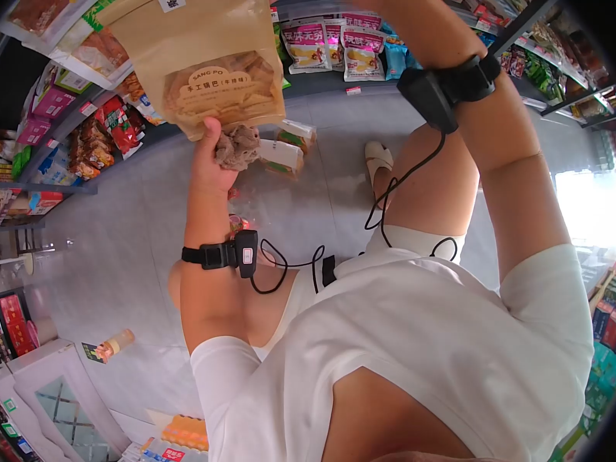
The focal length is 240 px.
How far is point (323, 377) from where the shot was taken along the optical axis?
0.655ft

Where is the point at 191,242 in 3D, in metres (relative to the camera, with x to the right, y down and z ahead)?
(-0.165, 0.016, 0.308)

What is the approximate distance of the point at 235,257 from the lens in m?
0.34

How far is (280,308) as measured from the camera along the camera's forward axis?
429mm

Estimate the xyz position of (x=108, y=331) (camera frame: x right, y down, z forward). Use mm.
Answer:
(-1084, 546, 855)

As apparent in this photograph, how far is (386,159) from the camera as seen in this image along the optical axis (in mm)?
779

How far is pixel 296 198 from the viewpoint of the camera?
2.785 feet

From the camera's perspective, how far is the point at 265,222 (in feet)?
2.74

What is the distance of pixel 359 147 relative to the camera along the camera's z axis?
892 mm

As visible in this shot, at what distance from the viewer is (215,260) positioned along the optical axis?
310 mm

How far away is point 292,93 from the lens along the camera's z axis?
2.415 feet

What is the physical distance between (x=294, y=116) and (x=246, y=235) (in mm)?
652

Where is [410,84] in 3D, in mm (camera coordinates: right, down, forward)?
(90, -125, 159)

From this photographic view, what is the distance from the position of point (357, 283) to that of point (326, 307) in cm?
6.2

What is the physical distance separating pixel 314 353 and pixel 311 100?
798 millimetres

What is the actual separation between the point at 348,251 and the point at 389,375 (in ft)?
2.07

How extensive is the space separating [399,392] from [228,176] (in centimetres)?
33.6
